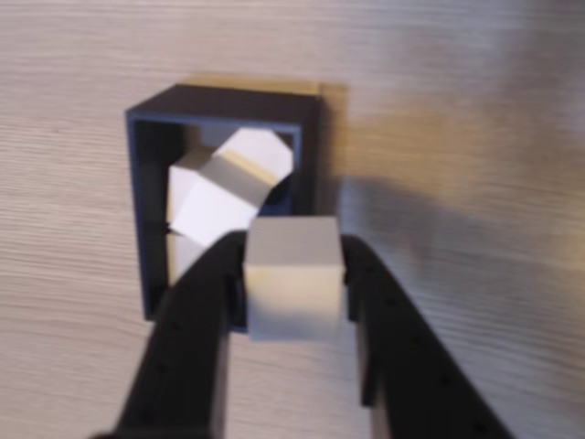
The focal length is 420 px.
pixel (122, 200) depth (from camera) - 176 mm.
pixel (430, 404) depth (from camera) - 65 mm.
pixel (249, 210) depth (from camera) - 132 mm.
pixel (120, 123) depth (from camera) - 167 mm.
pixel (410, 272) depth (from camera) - 170 mm.
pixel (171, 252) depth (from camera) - 157 mm.
